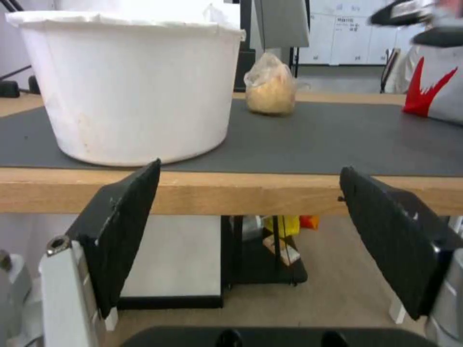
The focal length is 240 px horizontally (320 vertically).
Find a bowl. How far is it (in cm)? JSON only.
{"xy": [130, 86], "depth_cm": 18.3}
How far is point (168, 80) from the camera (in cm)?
19.3
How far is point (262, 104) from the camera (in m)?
0.402
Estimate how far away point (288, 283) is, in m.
1.164
